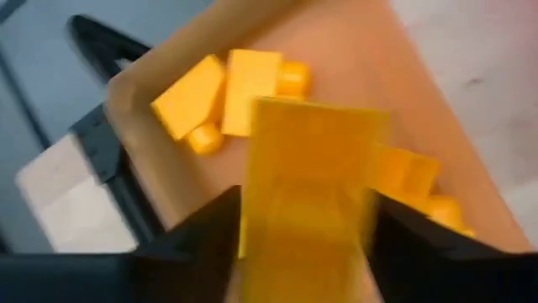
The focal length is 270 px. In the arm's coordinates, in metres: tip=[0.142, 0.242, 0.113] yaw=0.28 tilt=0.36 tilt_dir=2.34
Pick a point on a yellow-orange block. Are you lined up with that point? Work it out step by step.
Yellow-orange block: at (310, 160)
Where the gripper would land: (296, 201)
Offset right in the image ≈ 0.007 m
Offset up in the image ≈ 0.019 m
Image right, in the arm's axes = (cos(yaw), sin(yaw)) = (cos(0.28), sin(0.28)) = (0.961, 0.276)
Image up, in the arm's axes = (-sin(yaw), cos(yaw)) = (-0.276, 0.961)
Move = offset right * image right + offset up * image up = 0.007 * (0.961, 0.276) + 0.019 * (-0.276, 0.961) = (0.001, 0.020) m
New position = tip + move = (0.142, 0.242) + (0.001, 0.020) = (0.143, 0.262) m
Distance to move = sqrt(0.001^2 + 0.020^2) = 0.02002 m
Lined up (within 0.02 m)? 0.02002 >= 0.02, so no
